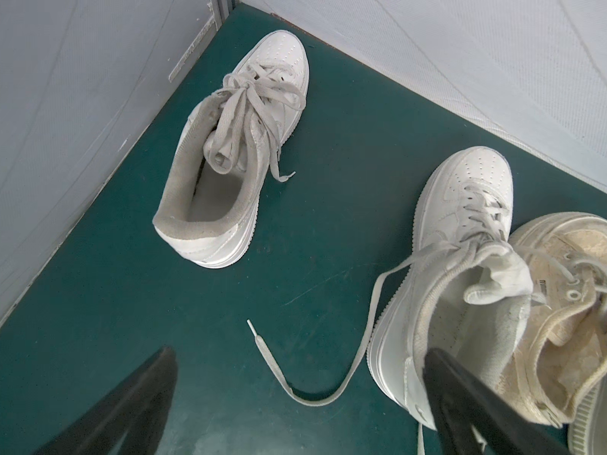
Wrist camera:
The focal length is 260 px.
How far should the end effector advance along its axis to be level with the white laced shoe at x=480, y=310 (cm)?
10.0cm
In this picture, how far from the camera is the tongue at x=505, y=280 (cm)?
18.1cm
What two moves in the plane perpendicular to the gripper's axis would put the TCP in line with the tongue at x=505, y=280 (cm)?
right 14.5cm; down 2.9cm
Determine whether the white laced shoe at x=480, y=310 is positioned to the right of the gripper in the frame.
yes
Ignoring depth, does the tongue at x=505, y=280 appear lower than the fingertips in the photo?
no
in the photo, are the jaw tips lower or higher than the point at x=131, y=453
higher
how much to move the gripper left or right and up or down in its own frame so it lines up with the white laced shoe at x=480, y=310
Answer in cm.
right 15.3cm; down 7.4cm
